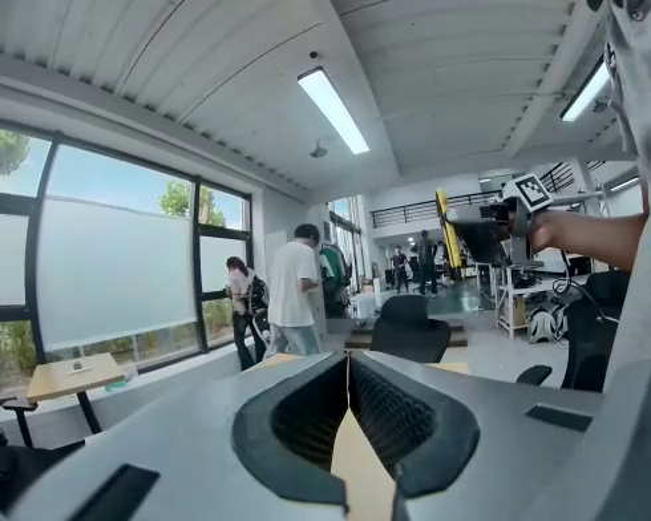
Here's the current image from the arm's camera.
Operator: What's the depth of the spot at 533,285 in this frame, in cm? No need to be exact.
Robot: 185 centimetres.
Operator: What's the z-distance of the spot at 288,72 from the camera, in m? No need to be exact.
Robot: 1.25 metres.
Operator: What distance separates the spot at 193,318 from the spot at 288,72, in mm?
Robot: 2549 millimetres.
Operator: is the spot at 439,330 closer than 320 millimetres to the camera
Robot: Nope.
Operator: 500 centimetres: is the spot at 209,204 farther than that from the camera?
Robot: Nope.
